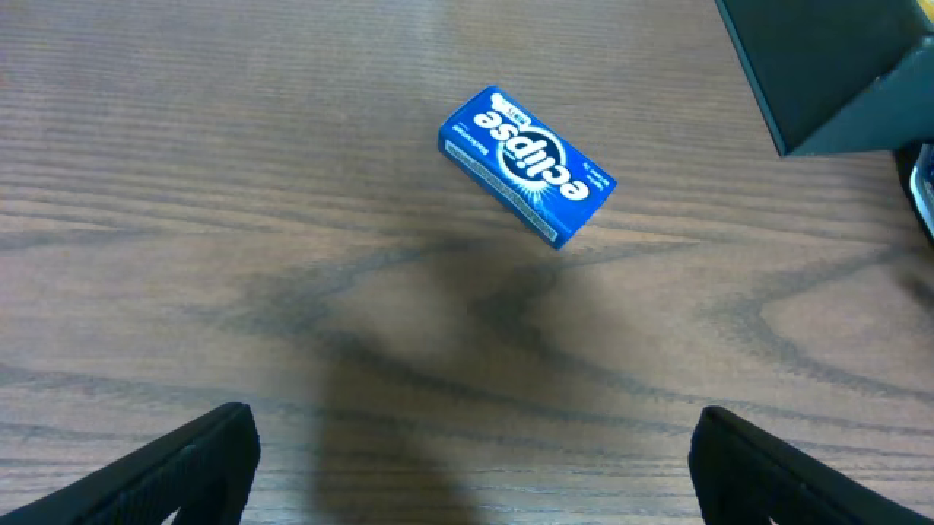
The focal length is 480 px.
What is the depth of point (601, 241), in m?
0.22
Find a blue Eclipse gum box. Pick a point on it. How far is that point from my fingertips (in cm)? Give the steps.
Where the fingertips would meet: pixel (465, 431), depth ≈ 9.5 cm
Blue Eclipse gum box: pixel (520, 161), depth ≈ 20.9 cm
Forward = object depth − fingertip depth = 20.9 − 9.5 = 11.4 cm
Right of the fingertips ≈ 2.3 cm
Down from the fingertips ≈ -7.9 cm
Straight-line distance = √(forward² + right² + down²) = √(11.4² + 2.3² + (-7.9)²) = 14.1 cm
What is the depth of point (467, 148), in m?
0.21
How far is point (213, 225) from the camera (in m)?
0.21
